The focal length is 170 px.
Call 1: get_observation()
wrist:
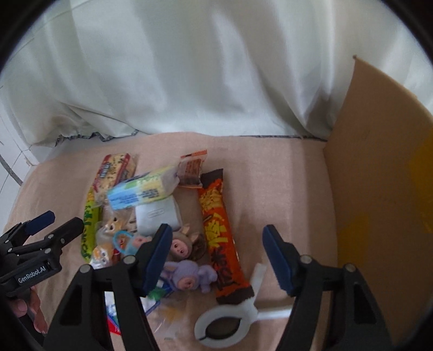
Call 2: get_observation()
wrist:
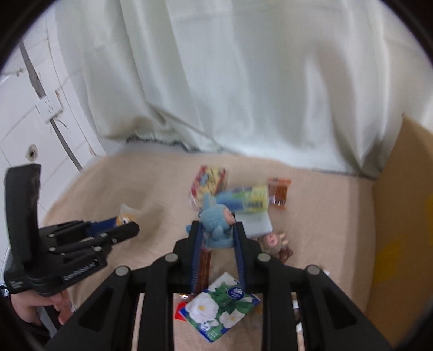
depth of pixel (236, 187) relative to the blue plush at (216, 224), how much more 170mm
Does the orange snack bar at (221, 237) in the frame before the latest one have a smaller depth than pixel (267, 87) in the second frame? yes
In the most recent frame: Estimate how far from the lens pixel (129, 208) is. 185mm
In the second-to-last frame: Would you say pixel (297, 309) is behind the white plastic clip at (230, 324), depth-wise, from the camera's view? no
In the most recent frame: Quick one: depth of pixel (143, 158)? 413mm
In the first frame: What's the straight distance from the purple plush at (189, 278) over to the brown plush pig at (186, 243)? 35mm
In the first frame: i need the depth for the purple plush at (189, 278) 118mm
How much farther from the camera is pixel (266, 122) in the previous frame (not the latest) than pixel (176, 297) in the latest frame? 101mm
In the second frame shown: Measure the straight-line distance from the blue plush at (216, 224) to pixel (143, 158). 371mm
